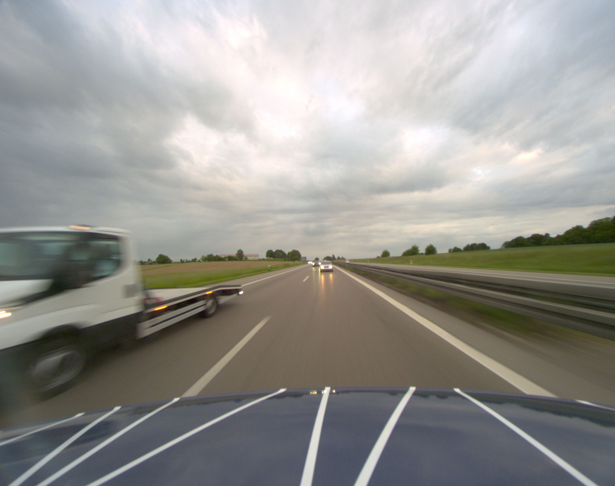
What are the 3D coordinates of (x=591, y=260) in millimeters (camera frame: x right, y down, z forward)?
(25064, 1510, 19896)

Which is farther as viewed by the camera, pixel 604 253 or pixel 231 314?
pixel 604 253

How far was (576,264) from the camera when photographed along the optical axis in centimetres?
2015

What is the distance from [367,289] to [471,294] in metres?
4.84

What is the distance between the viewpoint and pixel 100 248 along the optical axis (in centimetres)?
403

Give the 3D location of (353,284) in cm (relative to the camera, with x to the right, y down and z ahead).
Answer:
(296, 261, 1541)

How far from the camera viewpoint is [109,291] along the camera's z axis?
4.07m

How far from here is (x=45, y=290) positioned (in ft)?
11.0

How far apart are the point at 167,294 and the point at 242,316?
7.60 ft

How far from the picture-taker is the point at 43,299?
10.7 ft

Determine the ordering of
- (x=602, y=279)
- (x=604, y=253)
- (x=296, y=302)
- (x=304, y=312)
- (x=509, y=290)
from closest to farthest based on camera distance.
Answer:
(x=509, y=290) < (x=304, y=312) < (x=296, y=302) < (x=602, y=279) < (x=604, y=253)

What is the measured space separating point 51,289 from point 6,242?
1964 mm

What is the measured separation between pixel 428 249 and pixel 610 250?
51.3m

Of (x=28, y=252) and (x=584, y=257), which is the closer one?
(x=28, y=252)

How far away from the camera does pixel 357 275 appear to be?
912 inches

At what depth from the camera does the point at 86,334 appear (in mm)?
3552

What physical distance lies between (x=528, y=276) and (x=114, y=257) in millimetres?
24930

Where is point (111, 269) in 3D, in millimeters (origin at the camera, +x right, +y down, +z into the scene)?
(-3236, 462, 4494)

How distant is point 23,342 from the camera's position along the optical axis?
9.68ft

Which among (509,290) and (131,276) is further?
(509,290)

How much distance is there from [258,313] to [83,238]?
15.8 feet

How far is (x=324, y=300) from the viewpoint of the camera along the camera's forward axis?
10.0 metres

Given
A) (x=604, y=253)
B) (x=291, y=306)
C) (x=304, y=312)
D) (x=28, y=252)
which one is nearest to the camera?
(x=28, y=252)
